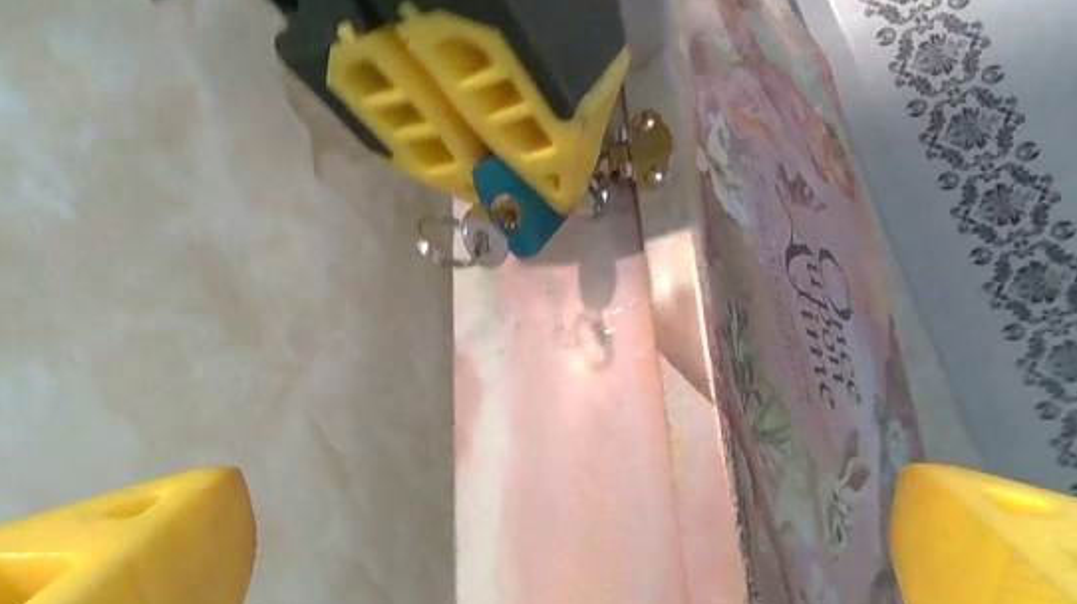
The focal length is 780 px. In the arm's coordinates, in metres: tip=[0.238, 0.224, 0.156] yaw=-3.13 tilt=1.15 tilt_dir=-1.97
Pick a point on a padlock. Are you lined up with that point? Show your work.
Padlock: pixel (513, 215)
Where the gripper would land, going straight down: (160, 591)
Offset right in the image ≈ 0.029 m
Offset up in the image ≈ 0.075 m
Image right, in the arm's axes = (cos(yaw), sin(yaw)) = (cos(-3.13), sin(-3.13)) = (-1.000, -0.012)
Image up, in the arm's axes = (-sin(yaw), cos(yaw)) = (0.012, -1.000)
Move = offset right × image right + offset up × image up = 0.029 × (-1.000, -0.012) + 0.075 × (0.012, -1.000) = (-0.028, -0.075) m
Target = tip + move = (0.238, 0.224) + (-0.028, -0.075) = (0.210, 0.149) m
Length of the move = √((-0.028)² + (-0.075)²) = 0.080 m
Lined up (within 0.02 m)? 0.080 ≥ 0.02, so no
